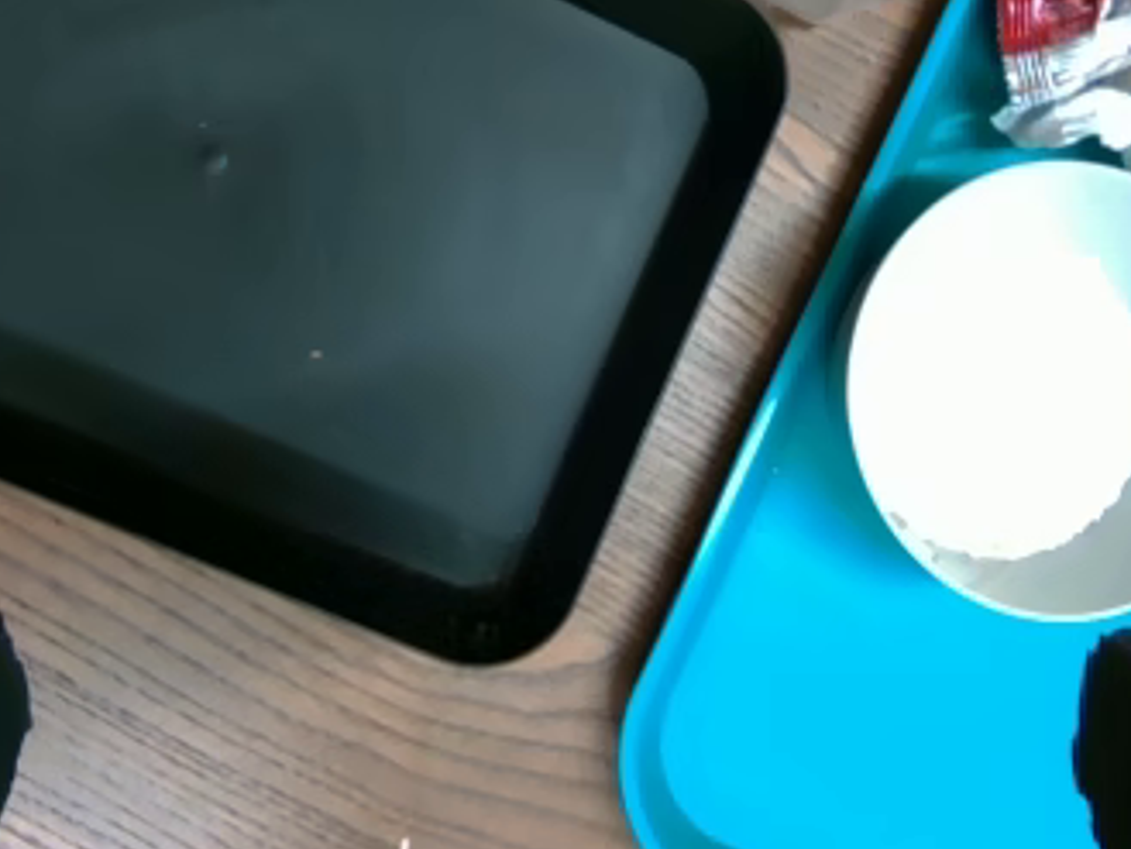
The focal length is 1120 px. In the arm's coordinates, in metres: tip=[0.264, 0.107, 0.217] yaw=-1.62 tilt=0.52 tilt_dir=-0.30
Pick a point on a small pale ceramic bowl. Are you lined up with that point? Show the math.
Small pale ceramic bowl: at (1057, 207)
Spot straight below the gripper: (439, 430)
Error right in the image: about 0.173 m
Error up in the image: about 0.066 m
Image right, in the arm's axes = (cos(yaw), sin(yaw)) = (cos(-1.62), sin(-1.62)) = (-0.049, -0.999)
Image up, in the arm's axes = (-sin(yaw), cos(yaw)) = (0.999, -0.049)
Move = error right * image right + error up * image up = 0.173 * (-0.049, -0.999) + 0.066 * (0.999, -0.049) = (0.057, -0.176) m
Goal = tip + move = (0.264, 0.107) + (0.057, -0.176) = (0.321, -0.069) m
Length of the move = sqrt(0.057^2 + (-0.176)^2) = 0.185 m
Lined up (within 0.02 m)? 0.185 >= 0.02, so no
